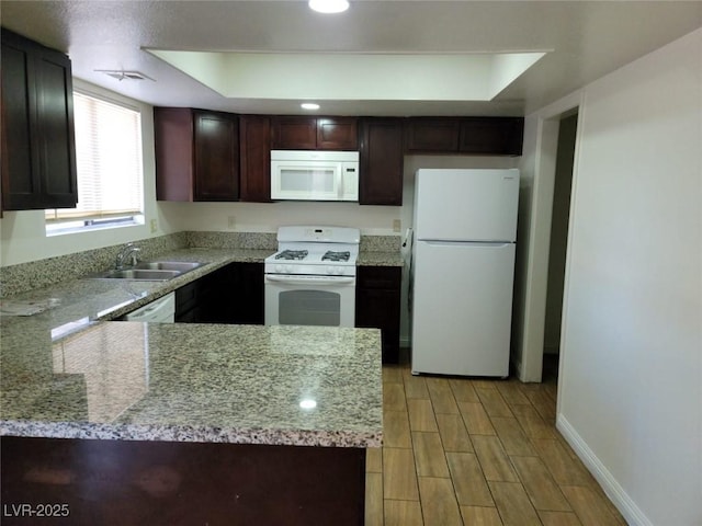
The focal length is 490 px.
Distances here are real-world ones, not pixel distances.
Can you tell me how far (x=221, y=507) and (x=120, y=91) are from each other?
2898mm

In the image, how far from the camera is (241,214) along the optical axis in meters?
4.42

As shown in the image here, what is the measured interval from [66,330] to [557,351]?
3.96 metres

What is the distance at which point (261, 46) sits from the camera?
2117 mm

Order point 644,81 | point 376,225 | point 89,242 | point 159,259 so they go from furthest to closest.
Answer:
1. point 376,225
2. point 159,259
3. point 89,242
4. point 644,81

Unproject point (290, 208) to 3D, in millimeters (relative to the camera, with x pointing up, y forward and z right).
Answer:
(490, 4395, -550)

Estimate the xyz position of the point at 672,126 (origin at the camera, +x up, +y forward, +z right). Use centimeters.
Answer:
(54, 191, 126)

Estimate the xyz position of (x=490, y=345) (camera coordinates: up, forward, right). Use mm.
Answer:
(-633, 3717, 1068)

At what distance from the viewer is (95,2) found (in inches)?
64.4

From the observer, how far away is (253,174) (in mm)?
4031

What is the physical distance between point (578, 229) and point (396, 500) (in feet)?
5.76

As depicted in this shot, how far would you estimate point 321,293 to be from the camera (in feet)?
12.6

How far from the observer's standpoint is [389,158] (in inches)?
156

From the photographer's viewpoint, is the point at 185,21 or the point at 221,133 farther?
the point at 221,133

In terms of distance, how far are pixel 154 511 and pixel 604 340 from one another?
215 centimetres

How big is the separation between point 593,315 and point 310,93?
2.26 m

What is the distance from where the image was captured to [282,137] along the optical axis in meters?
3.98

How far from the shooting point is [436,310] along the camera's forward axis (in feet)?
12.2

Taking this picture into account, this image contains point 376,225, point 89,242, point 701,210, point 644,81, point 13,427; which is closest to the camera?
point 13,427

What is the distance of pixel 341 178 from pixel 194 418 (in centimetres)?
303

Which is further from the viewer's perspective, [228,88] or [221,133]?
[221,133]

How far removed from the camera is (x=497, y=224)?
3590 mm

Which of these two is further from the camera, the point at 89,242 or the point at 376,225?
the point at 376,225
